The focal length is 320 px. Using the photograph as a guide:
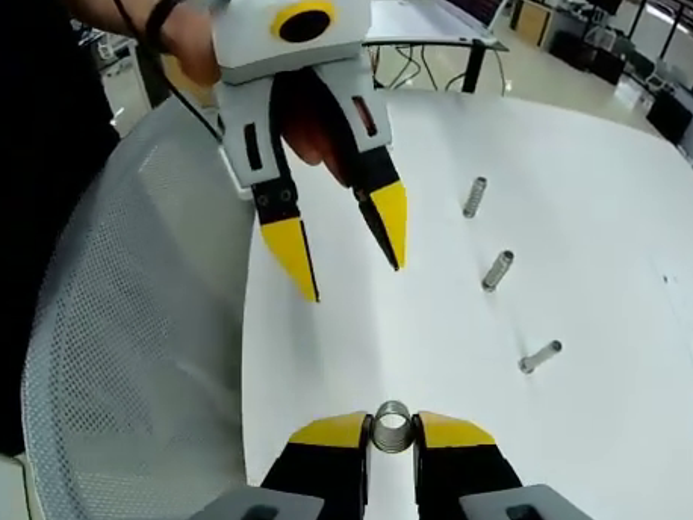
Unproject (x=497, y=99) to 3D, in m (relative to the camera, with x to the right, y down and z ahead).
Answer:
(0.312, -0.355, 0.574)

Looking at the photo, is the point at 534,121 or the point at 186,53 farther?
the point at 534,121

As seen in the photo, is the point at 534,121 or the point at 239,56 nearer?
the point at 239,56

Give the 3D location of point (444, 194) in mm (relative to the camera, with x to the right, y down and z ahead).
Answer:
(124, -86, 394)

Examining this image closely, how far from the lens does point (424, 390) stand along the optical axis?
25.5 centimetres

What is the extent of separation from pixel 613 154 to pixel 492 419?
2.078 ft

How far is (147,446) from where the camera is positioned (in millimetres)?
189

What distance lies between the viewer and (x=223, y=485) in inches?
8.72

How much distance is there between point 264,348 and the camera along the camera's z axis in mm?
284

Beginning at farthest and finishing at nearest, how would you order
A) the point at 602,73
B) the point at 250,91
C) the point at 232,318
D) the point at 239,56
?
the point at 602,73 → the point at 232,318 → the point at 250,91 → the point at 239,56

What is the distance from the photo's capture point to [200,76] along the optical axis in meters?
0.172

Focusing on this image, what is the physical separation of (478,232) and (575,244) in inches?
5.68

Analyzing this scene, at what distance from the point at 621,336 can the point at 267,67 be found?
0.426 m

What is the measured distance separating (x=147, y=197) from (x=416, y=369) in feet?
1.002

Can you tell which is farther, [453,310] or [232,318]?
[232,318]

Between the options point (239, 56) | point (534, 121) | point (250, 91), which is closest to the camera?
point (239, 56)

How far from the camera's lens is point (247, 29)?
10.6 centimetres

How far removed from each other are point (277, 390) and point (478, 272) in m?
0.236

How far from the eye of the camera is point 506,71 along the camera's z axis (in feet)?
8.470

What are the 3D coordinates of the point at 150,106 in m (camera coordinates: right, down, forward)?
(-1.508, -1.156, 1.885)

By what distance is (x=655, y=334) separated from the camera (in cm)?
25.9

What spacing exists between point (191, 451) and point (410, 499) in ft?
0.631

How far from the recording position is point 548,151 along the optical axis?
464mm
